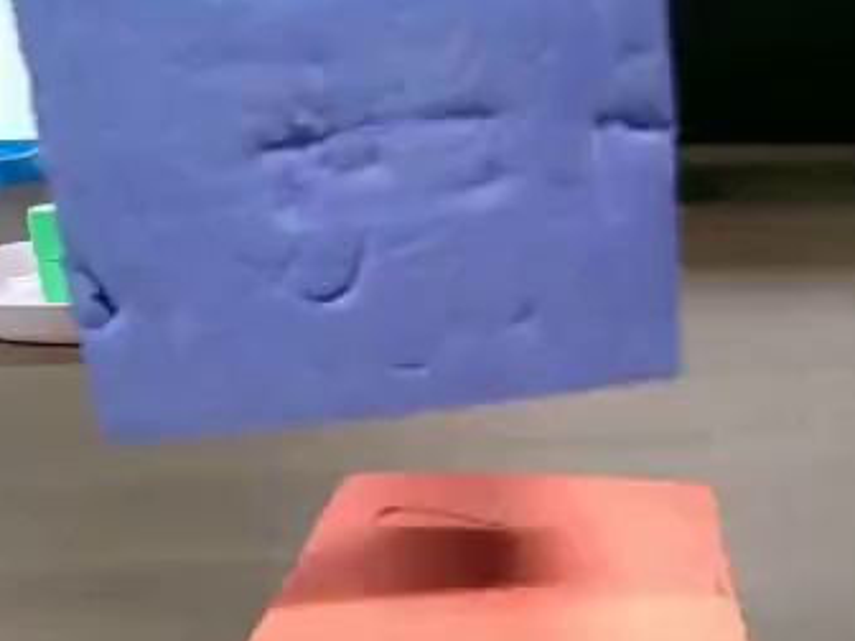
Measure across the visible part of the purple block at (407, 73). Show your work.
Real size ≈ 5.4 cm
Endpoints: (36, 109), (667, 49)
Size in the image = sqrt((667 - 36)^2 + (109 - 49)^2) = 634 px
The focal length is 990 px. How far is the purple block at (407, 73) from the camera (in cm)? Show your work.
Distance from the camera = focal length * real size / size in the image = 990 * 5.4 / 634 = 8.4 cm
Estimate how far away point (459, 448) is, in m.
0.33
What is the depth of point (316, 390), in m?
0.09
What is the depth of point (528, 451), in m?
0.33
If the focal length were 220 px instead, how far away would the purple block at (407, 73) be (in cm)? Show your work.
Distance from the camera = focal length * real size / size in the image = 220 * 5.4 / 634 = 1.9 cm
